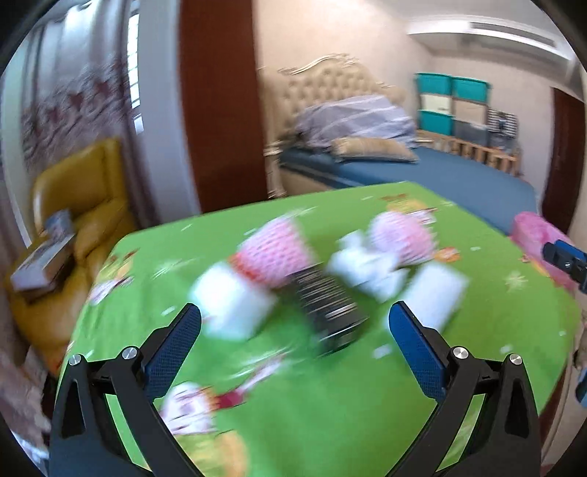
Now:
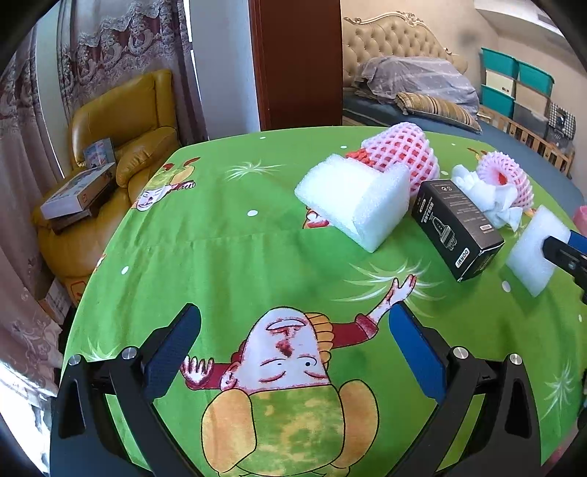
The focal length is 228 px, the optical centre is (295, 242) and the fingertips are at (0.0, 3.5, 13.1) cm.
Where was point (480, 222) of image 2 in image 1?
[333, 307]
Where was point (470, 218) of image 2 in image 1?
[320, 307]
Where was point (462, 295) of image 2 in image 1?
[325, 367]
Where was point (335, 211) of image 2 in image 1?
[213, 314]
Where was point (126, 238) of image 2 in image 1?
[86, 328]
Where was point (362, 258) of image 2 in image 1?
[240, 346]
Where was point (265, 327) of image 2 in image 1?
[173, 396]
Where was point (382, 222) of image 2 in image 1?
[247, 321]
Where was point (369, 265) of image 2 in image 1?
[245, 350]
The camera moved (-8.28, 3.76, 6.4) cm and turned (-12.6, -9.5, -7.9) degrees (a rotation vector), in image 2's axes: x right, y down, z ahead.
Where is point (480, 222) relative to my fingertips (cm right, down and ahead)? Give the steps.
In image 1: (333, 307)
Lens distortion: too large to triangulate
Depth by eye ≈ 13.6 cm
Right of the camera ≈ 14.8 cm
Down from the camera ≈ -1.6 cm
From the fingertips = (right, down, depth) − fingertips = (14.8, -1.6, 13.6) − (0.0, 3.5, 13.1) = (14.8, -5.1, 0.5) cm
Between the fingers? no
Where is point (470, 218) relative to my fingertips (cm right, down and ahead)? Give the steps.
In image 1: (320, 307)
Lens distortion: too large to triangulate
Depth by eye ≈ 13.9 cm
Right of the camera ≈ 13.8 cm
Down from the camera ≈ -1.9 cm
From the fingertips = (right, down, depth) − fingertips = (13.8, -1.9, 13.9) − (0.0, 3.5, 13.1) = (13.8, -5.4, 0.8) cm
Between the fingers? no
